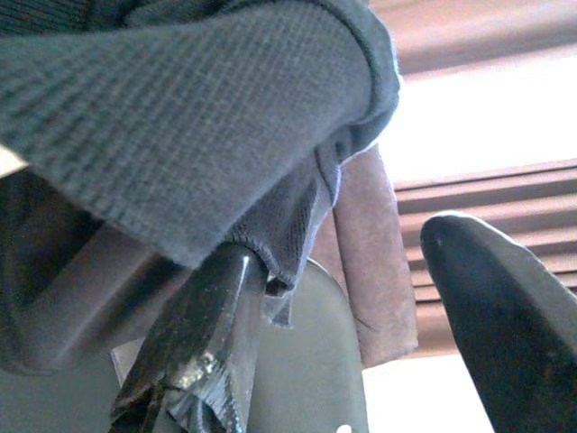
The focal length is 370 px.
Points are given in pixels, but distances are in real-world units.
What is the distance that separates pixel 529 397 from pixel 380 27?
78mm

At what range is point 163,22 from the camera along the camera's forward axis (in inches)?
2.94

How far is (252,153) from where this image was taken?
0.062 m

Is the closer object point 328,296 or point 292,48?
point 292,48

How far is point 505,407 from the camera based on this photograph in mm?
68

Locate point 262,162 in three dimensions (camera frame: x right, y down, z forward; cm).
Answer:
(-0.5, -0.9, 6.3)

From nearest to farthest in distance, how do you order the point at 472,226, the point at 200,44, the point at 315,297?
1. the point at 200,44
2. the point at 472,226
3. the point at 315,297

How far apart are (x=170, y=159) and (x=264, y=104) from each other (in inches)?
0.75

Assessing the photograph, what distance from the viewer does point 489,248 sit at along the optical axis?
7.6 cm

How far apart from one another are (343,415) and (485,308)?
0.536 meters

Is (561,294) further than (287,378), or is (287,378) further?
(287,378)

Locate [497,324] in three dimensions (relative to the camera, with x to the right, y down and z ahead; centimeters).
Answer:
(4.0, 2.1, 7.0)

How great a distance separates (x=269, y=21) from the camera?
6.4 centimetres

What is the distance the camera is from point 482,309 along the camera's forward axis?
0.075 meters

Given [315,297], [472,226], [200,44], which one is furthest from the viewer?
[315,297]

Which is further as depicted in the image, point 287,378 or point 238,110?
point 287,378

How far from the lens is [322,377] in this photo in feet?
1.685

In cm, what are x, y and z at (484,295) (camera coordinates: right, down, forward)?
(4.0, 1.7, 7.5)

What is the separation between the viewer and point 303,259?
0.122 m

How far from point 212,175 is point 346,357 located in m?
0.523

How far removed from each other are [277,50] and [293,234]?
5.0 centimetres

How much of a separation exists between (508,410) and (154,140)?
0.077 meters

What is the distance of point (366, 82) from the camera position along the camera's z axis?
0.075 metres
